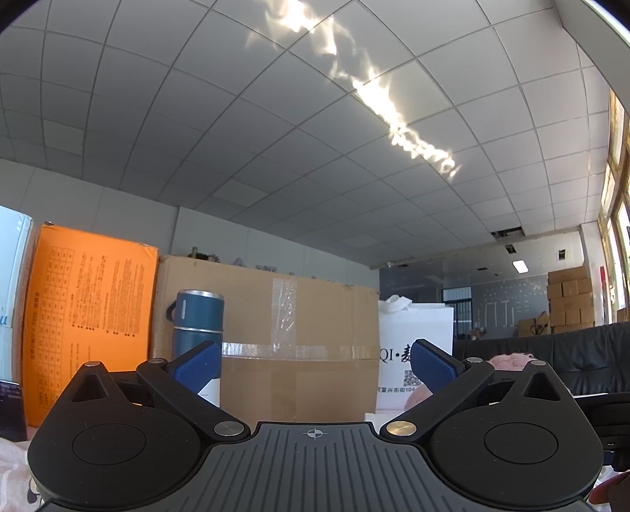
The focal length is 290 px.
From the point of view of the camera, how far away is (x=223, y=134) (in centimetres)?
239.7

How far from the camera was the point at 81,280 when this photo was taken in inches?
11.81

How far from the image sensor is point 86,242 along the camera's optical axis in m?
0.31

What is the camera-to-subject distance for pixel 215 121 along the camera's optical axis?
2214 mm

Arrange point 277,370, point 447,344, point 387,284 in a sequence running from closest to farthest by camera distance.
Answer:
point 277,370 < point 447,344 < point 387,284

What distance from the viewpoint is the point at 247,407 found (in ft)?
1.32

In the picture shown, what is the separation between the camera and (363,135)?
238.2 centimetres

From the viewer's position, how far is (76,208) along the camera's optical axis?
2.79 metres

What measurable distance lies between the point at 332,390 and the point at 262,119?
7.674 feet

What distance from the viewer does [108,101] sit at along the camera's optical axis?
68.28 inches

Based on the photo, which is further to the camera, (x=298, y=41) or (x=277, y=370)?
(x=298, y=41)

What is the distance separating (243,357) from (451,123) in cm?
246.1

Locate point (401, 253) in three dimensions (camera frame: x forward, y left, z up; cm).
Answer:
(534.8, -160.6, 32.9)

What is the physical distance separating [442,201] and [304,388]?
350.7cm

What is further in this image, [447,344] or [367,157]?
[367,157]

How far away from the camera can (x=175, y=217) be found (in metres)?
3.76

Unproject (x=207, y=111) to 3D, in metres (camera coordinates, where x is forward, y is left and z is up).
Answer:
(2.079, 0.905, 1.331)

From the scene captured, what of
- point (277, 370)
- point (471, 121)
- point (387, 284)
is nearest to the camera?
point (277, 370)

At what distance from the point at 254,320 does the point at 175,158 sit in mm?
2967

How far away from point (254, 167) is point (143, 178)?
147.6cm

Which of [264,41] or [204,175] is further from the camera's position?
[204,175]

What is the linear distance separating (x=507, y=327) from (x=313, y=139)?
17.610 ft

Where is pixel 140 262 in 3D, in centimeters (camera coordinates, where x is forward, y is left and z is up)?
(35.3, 24.1, 1.1)
